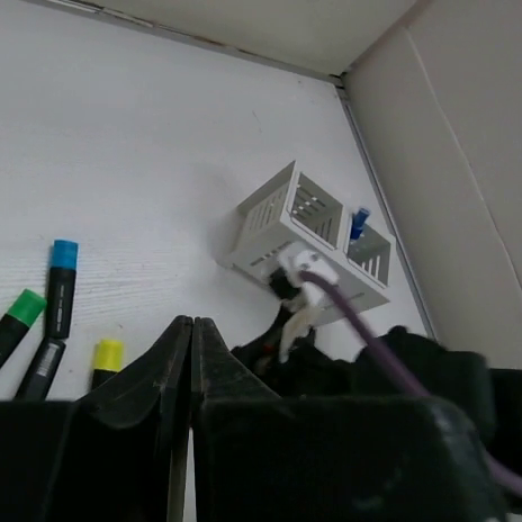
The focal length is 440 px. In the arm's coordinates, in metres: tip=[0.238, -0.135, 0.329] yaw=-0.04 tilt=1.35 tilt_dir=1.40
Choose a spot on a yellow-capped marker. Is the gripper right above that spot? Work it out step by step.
Yellow-capped marker: at (110, 349)
Where the gripper would land: (24, 417)
Offset right in the picture ~ 0.071 m
Offset up in the picture ~ 0.071 m
Picture right, in the arm's axes = (cos(yaw), sin(yaw)) = (cos(-0.04), sin(-0.04)) = (0.999, -0.040)
Picture up, in the arm's axes = (-sin(yaw), cos(yaw)) = (0.040, 0.999)
Move = offset right * picture right + offset up * picture up = 0.071 * (0.999, -0.040) + 0.071 * (0.040, 0.999) = (0.074, 0.068) m
Goal = tip + move = (0.238, -0.135) + (0.074, 0.068) = (0.312, -0.067) m
Length of the move = sqrt(0.074**2 + 0.068**2) = 0.100 m
Lined up (within 0.02 m)? 0.100 >= 0.02, so no
